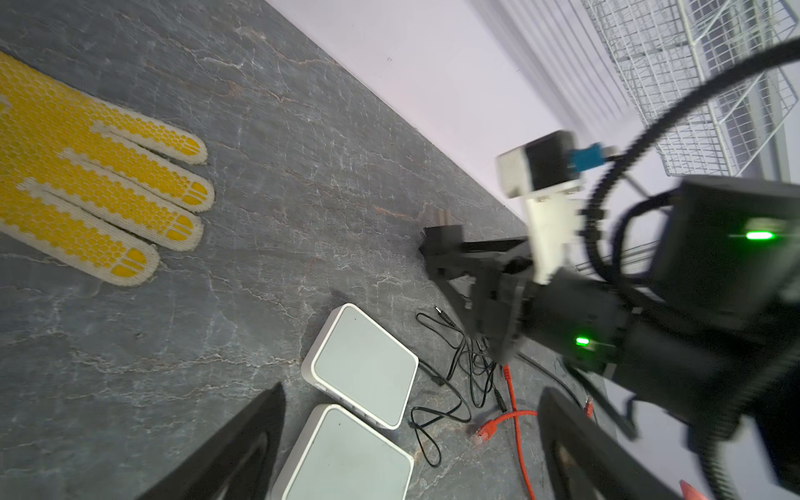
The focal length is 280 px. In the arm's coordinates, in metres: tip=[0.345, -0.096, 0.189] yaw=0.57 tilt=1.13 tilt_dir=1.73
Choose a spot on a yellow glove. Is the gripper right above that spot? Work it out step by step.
Yellow glove: at (79, 176)
Where the gripper would land: (248, 414)
Error right in the picture ≈ -0.139 m
Error up in the picture ≈ 0.130 m
Picture right, in the arm's axes = (cos(yaw), sin(yaw)) = (cos(0.57), sin(0.57)) = (0.842, 0.540)
Picture up, in the arm's axes = (-sin(yaw), cos(yaw)) = (-0.540, 0.842)
Move = error right * picture right + error up * picture up = -0.139 * (0.842, 0.540) + 0.130 * (-0.540, 0.842) = (-0.187, 0.034) m
New position = tip + move = (0.345, -0.096) + (-0.187, 0.034) = (0.158, -0.062) m
Length of the move = sqrt((-0.187)^2 + 0.034^2) = 0.190 m
Lined up (within 0.02 m)? 0.190 >= 0.02, so no
